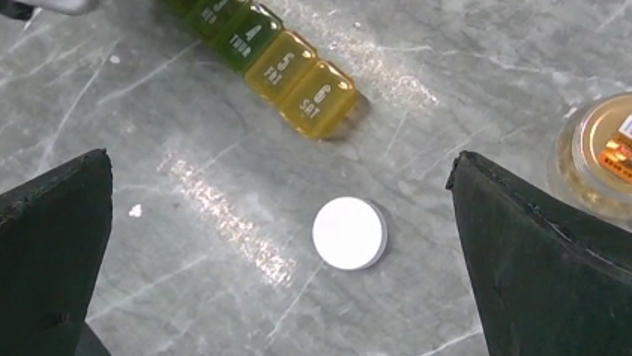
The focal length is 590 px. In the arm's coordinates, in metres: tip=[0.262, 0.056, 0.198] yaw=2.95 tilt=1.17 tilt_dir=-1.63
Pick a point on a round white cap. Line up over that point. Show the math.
Round white cap: pixel (347, 227)
Spot straight below the gripper: (405, 216)
Gap right in the picture ≈ -0.030 m
Gap up in the picture ≈ -0.007 m
Picture right, in the arm's axes = (cos(yaw), sin(yaw)) = (cos(2.95), sin(2.95)) = (-0.982, 0.190)
Picture up, in the arm's axes = (-sin(yaw), cos(yaw)) = (-0.190, -0.982)
Move = gap right · picture right + gap up · picture up = -0.030 · (-0.982, 0.190) + (-0.007) · (-0.190, -0.982) = (0.031, 0.001) m
New position = tip + move = (0.262, 0.056) + (0.031, 0.001) = (0.293, 0.057) m
Distance to move = √(0.031² + 0.001²) = 0.031 m
Lined up already (within 0.02 m)? 0.031 ≥ 0.02, so no
